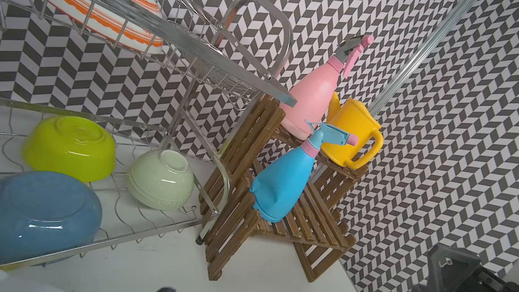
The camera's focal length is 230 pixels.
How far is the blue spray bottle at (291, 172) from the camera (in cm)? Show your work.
Real span ~ 18.7 cm
Opposite edges: (256, 208), (335, 127)
Span in pixels = sqrt((335 - 256)**2 + (208 - 127)**2) = 113 px
Distance = focal length * real span / span in pixels = 230 * 18.7 / 113 = 38.1 cm
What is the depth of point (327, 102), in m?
0.41
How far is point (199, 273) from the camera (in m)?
0.44
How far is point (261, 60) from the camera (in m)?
0.60
